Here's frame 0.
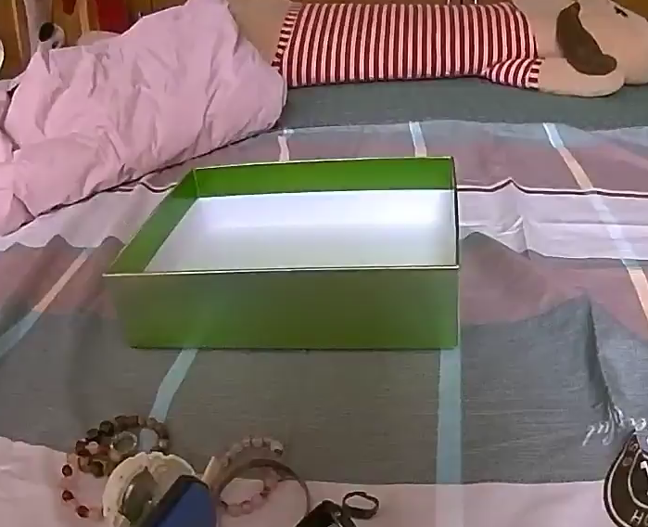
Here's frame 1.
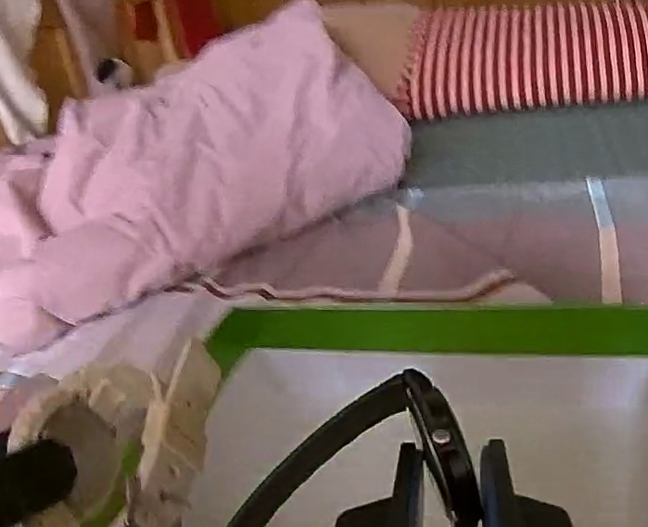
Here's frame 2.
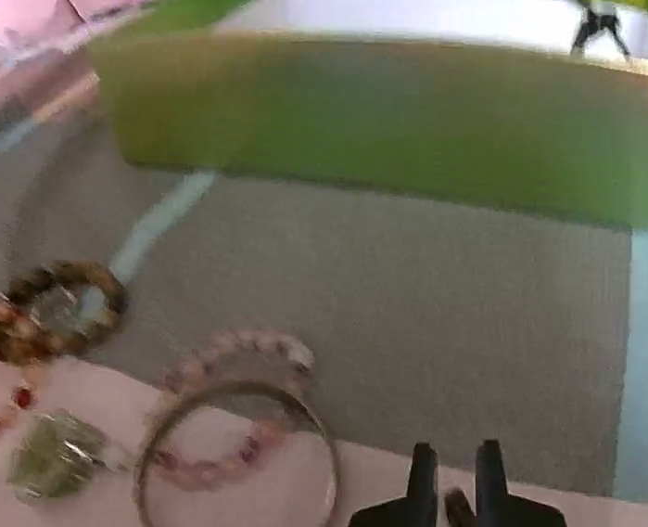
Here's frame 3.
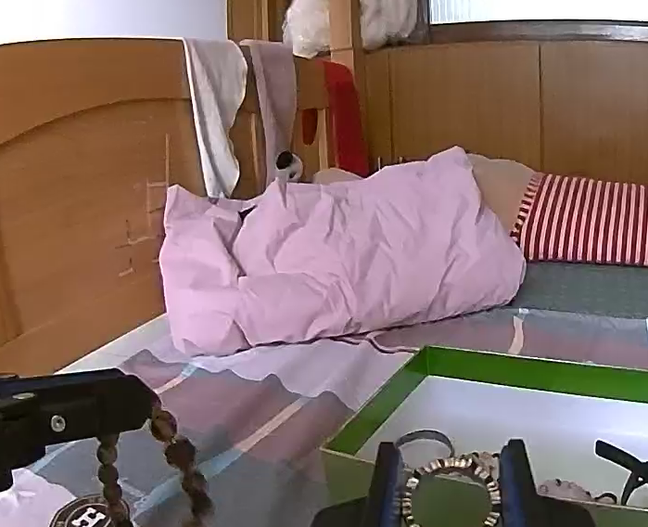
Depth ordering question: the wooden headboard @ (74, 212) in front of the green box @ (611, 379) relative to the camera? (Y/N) N.
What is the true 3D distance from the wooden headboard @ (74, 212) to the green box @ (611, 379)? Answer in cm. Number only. 69.2
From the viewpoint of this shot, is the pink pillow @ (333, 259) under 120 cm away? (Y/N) Y.
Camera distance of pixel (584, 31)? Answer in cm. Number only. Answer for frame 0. 95.8
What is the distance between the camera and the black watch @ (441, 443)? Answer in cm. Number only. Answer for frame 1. 10.7
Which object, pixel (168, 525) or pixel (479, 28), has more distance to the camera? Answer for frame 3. pixel (479, 28)
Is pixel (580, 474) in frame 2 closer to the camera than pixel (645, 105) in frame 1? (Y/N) Y.
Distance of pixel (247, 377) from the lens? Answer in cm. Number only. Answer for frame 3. 70.4
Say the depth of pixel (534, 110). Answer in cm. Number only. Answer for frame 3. 124.9
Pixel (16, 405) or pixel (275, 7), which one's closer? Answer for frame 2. pixel (16, 405)
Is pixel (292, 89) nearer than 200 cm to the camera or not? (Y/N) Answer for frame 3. Y.
